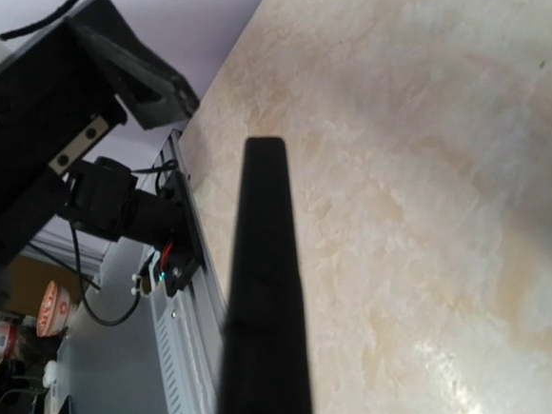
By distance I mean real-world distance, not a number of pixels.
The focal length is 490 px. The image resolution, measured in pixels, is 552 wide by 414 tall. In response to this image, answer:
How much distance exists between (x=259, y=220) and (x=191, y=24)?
64.8 cm

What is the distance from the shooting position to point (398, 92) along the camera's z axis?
0.353m

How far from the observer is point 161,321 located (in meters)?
0.556

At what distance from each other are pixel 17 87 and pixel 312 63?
1.080 ft

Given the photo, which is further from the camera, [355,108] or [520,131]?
[355,108]

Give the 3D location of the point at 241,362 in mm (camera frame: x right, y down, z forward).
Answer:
(-4, 20, 60)

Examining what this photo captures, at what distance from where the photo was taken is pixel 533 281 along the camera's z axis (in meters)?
0.222

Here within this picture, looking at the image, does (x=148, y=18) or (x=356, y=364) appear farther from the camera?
(x=148, y=18)

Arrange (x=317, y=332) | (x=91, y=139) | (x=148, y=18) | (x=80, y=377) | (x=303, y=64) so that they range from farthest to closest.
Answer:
(x=80, y=377), (x=148, y=18), (x=303, y=64), (x=317, y=332), (x=91, y=139)

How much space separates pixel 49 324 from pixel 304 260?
2.228 feet

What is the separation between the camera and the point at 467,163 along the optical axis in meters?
0.280

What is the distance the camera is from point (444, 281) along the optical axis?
0.872ft

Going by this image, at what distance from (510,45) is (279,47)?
0.318 metres

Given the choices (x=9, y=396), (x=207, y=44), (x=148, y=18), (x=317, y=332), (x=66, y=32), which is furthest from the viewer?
(x=9, y=396)

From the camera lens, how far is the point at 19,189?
21.3 centimetres

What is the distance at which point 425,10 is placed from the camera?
356mm

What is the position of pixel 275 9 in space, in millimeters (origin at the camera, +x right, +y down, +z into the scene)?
(0, -254, 599)

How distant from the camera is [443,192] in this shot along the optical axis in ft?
0.945

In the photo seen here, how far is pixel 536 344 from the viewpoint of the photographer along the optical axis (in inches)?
8.25

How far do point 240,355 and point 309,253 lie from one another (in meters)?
0.318

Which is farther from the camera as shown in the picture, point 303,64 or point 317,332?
point 303,64

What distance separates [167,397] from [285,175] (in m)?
0.438

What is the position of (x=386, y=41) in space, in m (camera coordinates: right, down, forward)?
(0.092, -0.137, 0.385)
